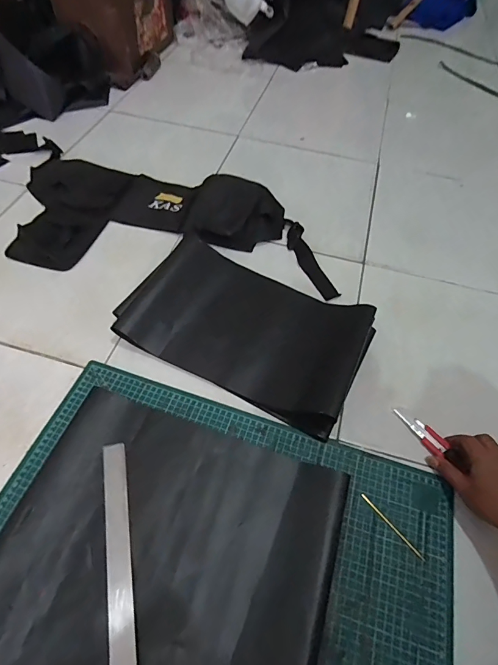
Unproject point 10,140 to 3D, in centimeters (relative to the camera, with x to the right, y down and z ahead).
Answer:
(-63.5, -50.9, 99.6)

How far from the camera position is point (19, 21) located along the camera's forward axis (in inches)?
40.83

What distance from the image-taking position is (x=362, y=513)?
0.519 metres

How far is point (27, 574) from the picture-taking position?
1.478ft

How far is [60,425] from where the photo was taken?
1.865 feet

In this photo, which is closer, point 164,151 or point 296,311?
point 296,311

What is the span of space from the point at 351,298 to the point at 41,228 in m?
0.626

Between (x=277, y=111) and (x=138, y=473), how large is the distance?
130.8 centimetres

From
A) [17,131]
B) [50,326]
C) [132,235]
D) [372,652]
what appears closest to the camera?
[372,652]

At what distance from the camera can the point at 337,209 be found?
87.8 centimetres

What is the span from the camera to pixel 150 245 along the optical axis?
0.783 m

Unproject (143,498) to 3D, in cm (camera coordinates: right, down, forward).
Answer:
(-14.5, 22.7, 51.3)

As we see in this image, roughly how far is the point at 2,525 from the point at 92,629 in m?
0.181

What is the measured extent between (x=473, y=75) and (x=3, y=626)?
1903mm

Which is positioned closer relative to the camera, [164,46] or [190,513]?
[190,513]

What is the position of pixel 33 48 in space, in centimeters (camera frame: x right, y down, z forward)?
(-61.4, -80.9, 106.9)

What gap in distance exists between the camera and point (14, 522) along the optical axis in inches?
19.22

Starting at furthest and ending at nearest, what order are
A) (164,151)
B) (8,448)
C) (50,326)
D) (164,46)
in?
(164,46), (164,151), (50,326), (8,448)

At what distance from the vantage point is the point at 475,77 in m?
1.349

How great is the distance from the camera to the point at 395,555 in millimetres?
492

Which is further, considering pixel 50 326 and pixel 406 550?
pixel 50 326

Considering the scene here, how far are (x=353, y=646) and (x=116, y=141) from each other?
1.309 metres

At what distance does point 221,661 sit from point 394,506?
287 mm
